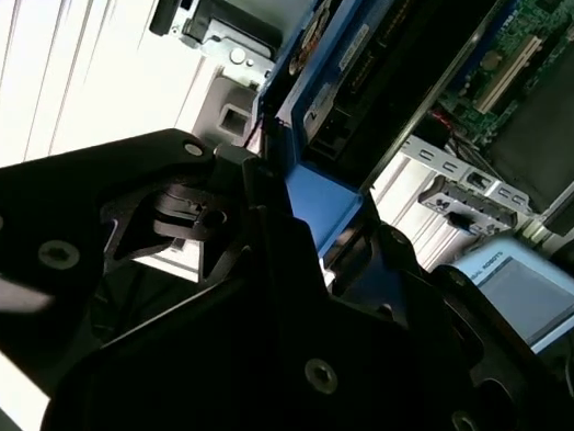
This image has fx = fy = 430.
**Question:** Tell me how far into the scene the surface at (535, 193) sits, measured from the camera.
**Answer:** Close to 15.0 inches.

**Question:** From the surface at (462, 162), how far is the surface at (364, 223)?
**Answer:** Best guess: 8.7 inches.

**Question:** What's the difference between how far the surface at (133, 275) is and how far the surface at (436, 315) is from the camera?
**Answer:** 54.4 inches, approximately.

